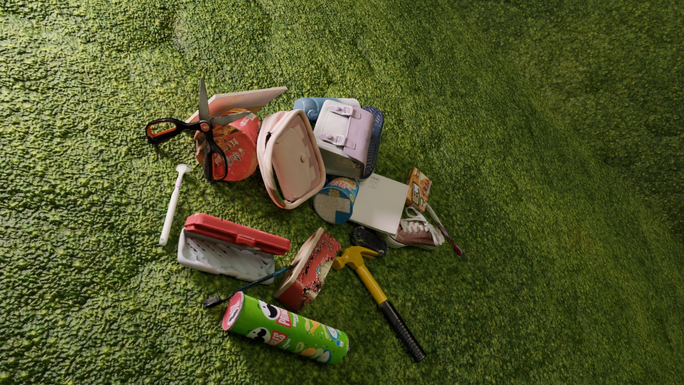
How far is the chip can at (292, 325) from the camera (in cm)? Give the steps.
Edge pixels: (225, 310), (348, 350)
Physical size across the line of sight ≈ 24.0 cm
Size in the image = √((348 - 225)² + (350 - 310)²) = 129 px
Focal length ≈ 490 px
Depth = focal length × physical size / size in the image = 490 × 24.0 / 129 = 91.2 cm
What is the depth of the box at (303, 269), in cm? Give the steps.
Edge pixels: (329, 235), (288, 307)
Physical size across the line of sight ≈ 17.2 cm
Size in the image = √((329 - 288)² + (307 - 235)²) = 83 px
Depth = focal length × physical size / size in the image = 490 × 17.2 / 83 = 101.5 cm
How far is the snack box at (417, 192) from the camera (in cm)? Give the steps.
Edge pixels: (416, 167), (407, 206)
Physical size across the line of sight ≈ 11.9 cm
Size in the image = √((416 - 407)² + (206 - 167)²) = 40 px
Depth = focal length × physical size / size in the image = 490 × 11.9 / 40 = 145.8 cm
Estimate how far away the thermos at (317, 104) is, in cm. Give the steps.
Edge pixels: (293, 107), (360, 107)
Physical size across the line of sight ≈ 18.7 cm
Size in the image = 360 - 293 = 67 px
Depth = focal length × physical size / size in the image = 490 × 18.7 / 67 = 136.8 cm
